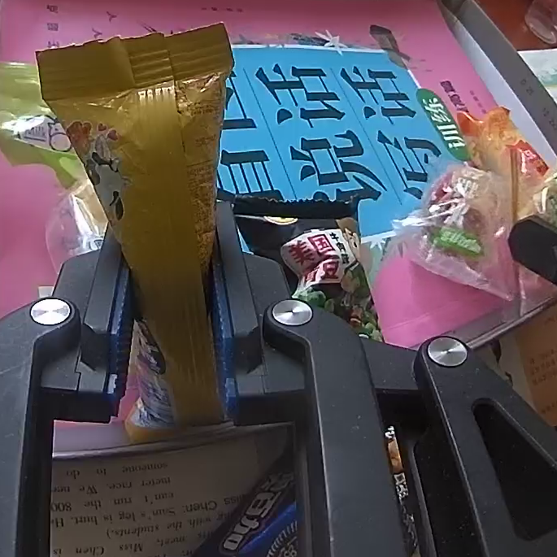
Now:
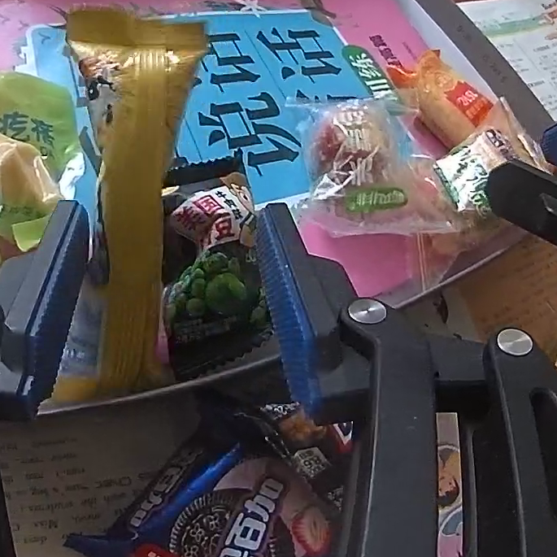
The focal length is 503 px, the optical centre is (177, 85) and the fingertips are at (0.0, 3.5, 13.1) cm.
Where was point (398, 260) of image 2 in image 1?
[459, 305]
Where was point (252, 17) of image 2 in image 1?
[335, 54]
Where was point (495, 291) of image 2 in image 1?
[543, 336]
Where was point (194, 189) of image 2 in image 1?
[309, 225]
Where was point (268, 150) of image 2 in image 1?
[354, 188]
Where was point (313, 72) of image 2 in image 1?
[391, 114]
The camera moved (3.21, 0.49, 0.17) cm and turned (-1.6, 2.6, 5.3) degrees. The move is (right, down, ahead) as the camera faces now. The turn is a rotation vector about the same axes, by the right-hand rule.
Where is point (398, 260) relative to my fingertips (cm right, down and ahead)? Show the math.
Match in image 1: (459, 305)
Lens distortion: too large to triangulate
Depth ≈ 17.5 cm
Right of the camera ≈ 8.6 cm
Down from the camera ≈ 6.8 cm
From the fingertips = (right, down, depth) − fingertips = (8.6, 6.8, 17.5) − (0.0, 3.5, 13.1) = (8.6, 3.3, 4.4) cm
Between the fingers? no
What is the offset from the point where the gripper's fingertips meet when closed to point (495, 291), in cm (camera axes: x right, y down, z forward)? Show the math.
Match in image 1: (543, 336)
Lens distortion: too large to triangulate
Depth ≈ 18.0 cm
Right of the camera ≈ 14.4 cm
Down from the camera ≈ 9.3 cm
From the fingertips = (right, down, depth) − fingertips = (14.4, 9.3, 18.0) − (0.0, 3.5, 13.1) = (14.4, 5.8, 4.9) cm
Between the fingers? no
